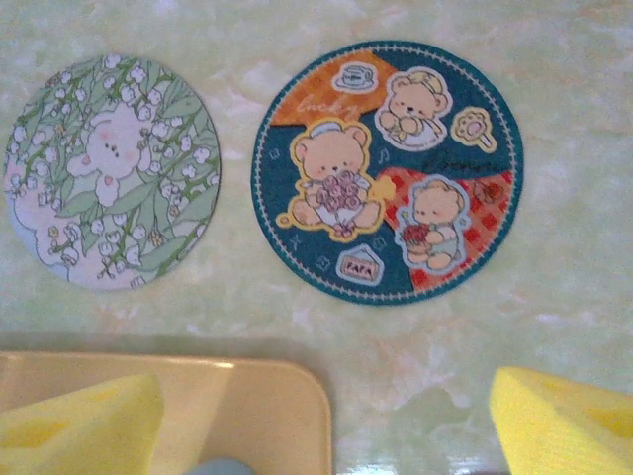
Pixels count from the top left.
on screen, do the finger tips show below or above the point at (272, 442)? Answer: Above
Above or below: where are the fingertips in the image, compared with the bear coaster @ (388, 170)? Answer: Below
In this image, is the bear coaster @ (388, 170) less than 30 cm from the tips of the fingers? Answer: Yep
